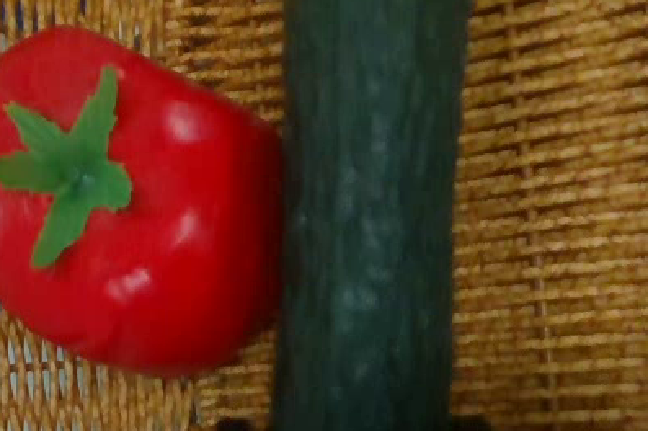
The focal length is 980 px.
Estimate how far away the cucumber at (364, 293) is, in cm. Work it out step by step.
Real size ≈ 2.9 cm
Opposite edges: (285, 291), (451, 297)
Size in the image = √((451 - 285)² + (297 - 291)²) = 166 px
Depth = focal length × real size / size in the image = 980 × 2.9 / 166 = 17.1 cm
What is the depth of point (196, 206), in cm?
19.9
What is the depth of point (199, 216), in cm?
19.9
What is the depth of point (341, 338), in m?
0.167
